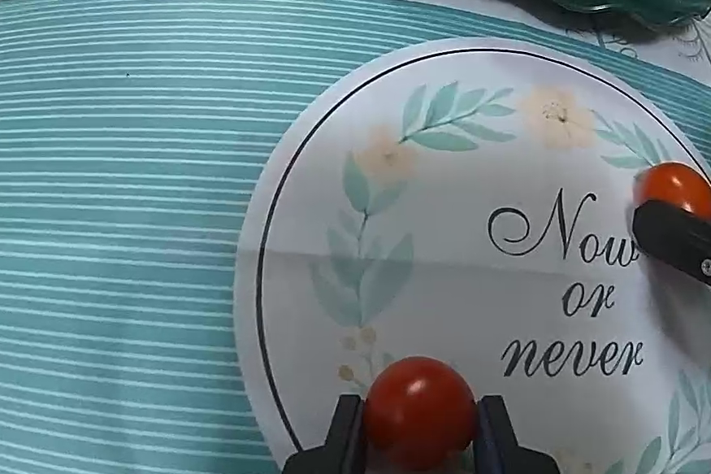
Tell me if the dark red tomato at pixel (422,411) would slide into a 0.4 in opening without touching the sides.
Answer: no
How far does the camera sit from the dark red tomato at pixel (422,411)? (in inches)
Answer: around 4.3 in
